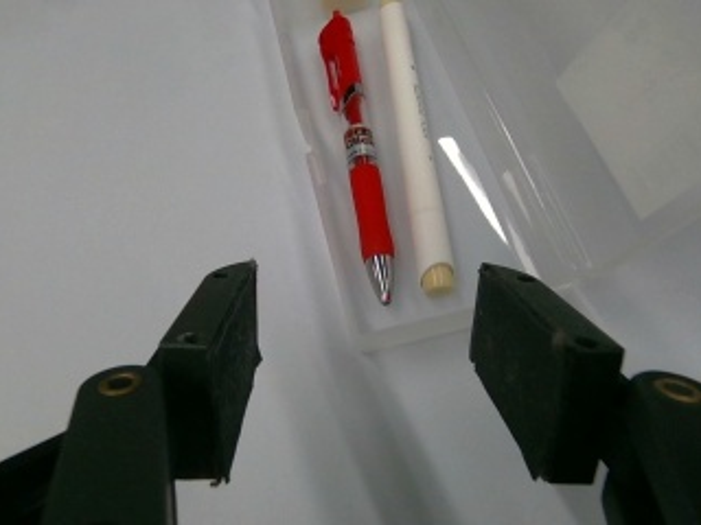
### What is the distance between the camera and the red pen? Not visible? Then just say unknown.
184 mm

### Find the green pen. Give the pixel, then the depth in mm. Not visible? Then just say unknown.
unknown

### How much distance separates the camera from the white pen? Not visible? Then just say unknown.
183 mm

